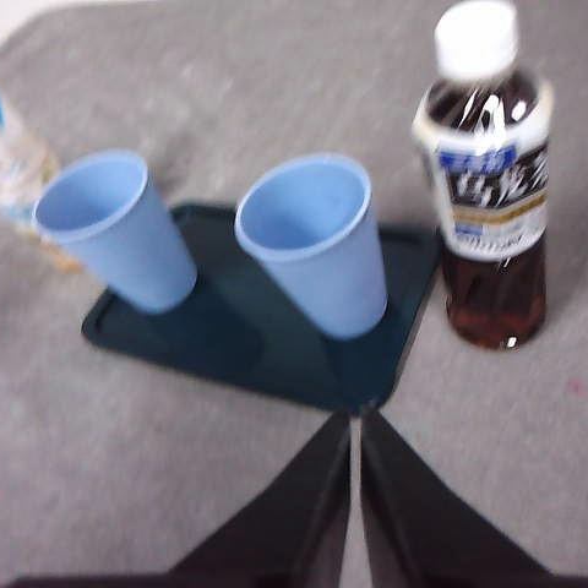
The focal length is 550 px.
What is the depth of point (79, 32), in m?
0.81
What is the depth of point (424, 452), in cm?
33.3
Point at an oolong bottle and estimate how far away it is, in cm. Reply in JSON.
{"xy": [489, 184], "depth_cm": 24.7}
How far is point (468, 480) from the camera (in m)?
0.32
